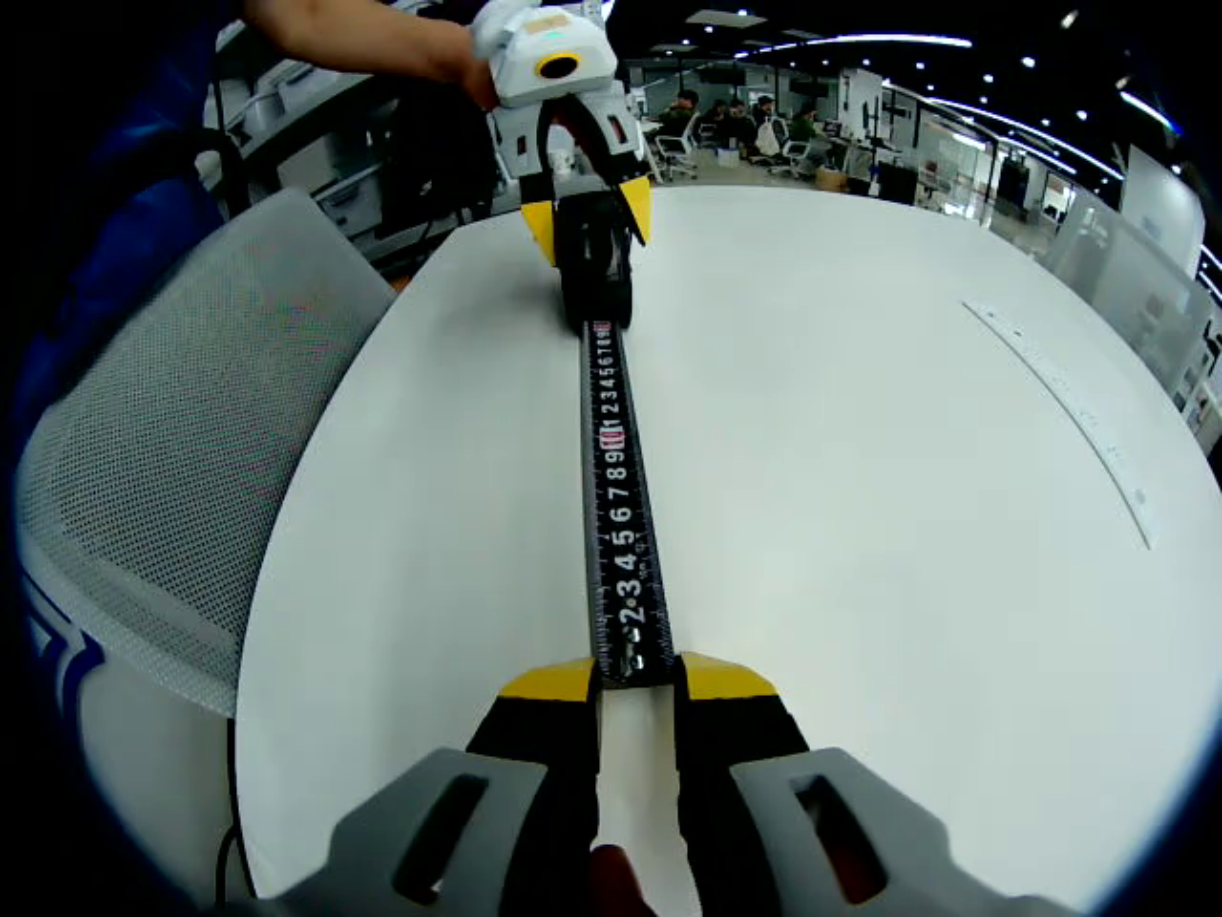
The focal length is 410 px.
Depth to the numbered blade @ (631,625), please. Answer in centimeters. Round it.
12 centimeters.
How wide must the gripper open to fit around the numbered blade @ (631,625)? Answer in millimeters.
23 millimeters.
